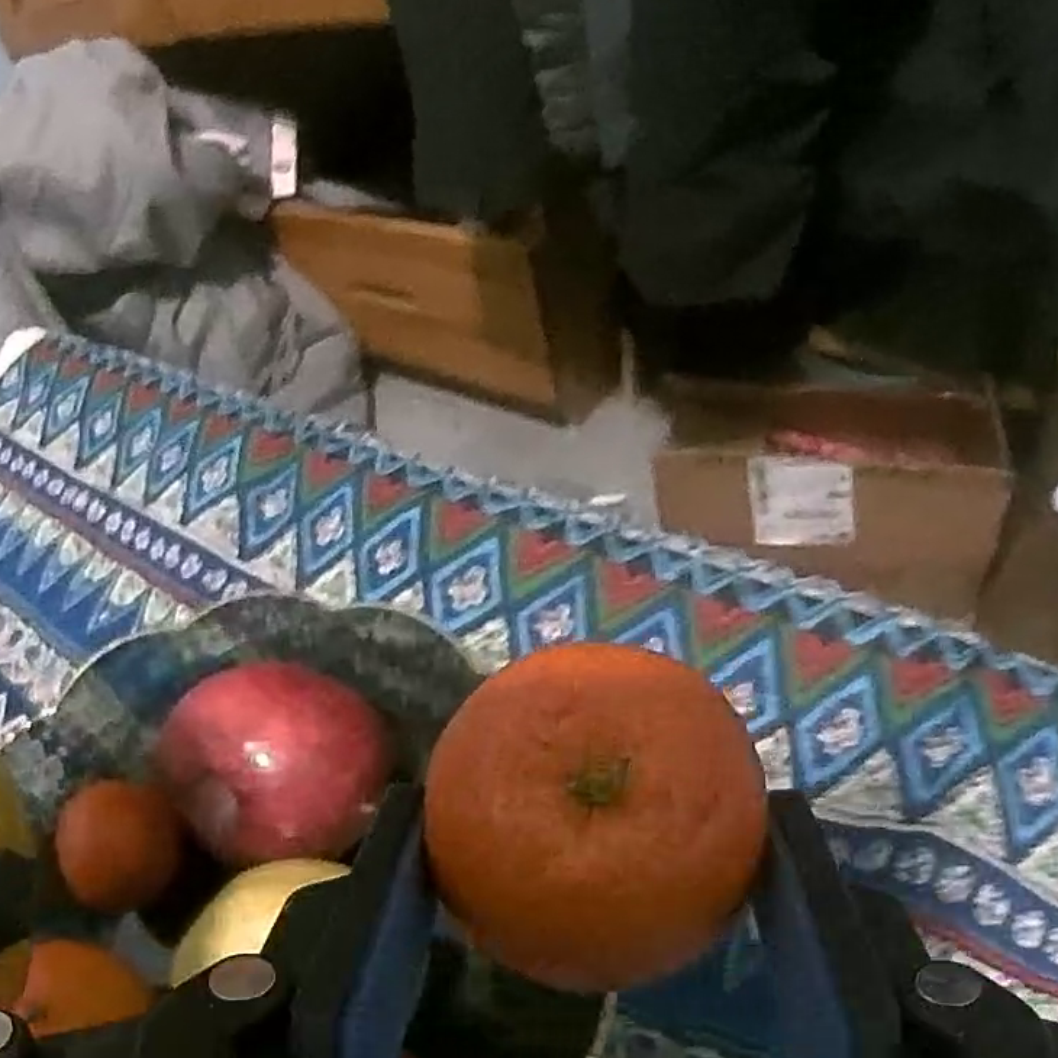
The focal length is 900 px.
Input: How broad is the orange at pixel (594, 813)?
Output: ~4.1 cm
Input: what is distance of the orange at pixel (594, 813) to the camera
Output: ~9.7 cm
